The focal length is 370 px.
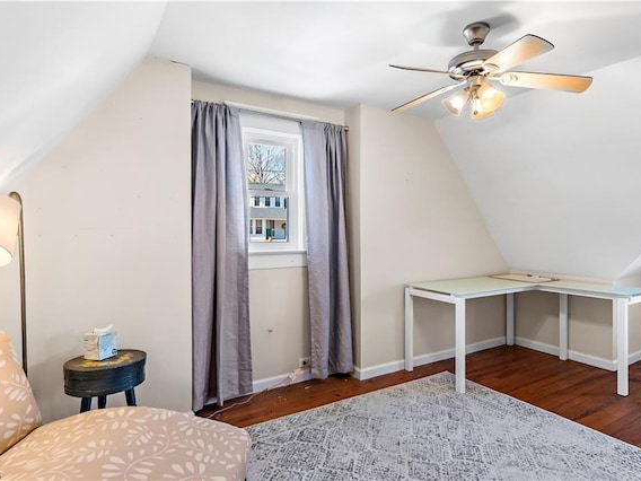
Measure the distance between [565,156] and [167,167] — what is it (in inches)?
117

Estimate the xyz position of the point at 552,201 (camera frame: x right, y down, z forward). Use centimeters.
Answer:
(205, -34, 330)

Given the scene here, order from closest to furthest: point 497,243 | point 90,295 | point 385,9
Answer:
point 385,9
point 90,295
point 497,243

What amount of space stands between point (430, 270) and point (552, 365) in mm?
1458

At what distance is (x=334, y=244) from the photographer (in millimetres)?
3212

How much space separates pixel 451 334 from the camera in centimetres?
379

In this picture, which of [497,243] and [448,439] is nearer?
[448,439]

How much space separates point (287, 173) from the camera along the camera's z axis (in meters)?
3.18

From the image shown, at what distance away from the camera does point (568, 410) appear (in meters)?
2.65

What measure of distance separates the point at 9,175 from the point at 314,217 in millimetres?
1983

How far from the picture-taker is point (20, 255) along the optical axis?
182cm

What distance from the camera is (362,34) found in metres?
2.01

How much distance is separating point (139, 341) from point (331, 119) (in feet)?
7.59

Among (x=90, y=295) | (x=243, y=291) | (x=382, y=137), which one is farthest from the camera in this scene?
(x=382, y=137)

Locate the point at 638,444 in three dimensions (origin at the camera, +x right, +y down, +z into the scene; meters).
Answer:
(1.88, 1.21, 2.23)

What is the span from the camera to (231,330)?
8.91 feet

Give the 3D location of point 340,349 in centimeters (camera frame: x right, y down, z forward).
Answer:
(17, 94, 318)

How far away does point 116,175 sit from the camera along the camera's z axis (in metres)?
2.18

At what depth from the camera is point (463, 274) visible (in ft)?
12.7

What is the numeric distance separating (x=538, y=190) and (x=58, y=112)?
3.51 m

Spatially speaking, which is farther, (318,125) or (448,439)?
(318,125)

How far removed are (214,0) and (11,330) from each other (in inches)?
76.1

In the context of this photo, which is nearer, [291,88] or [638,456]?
[638,456]
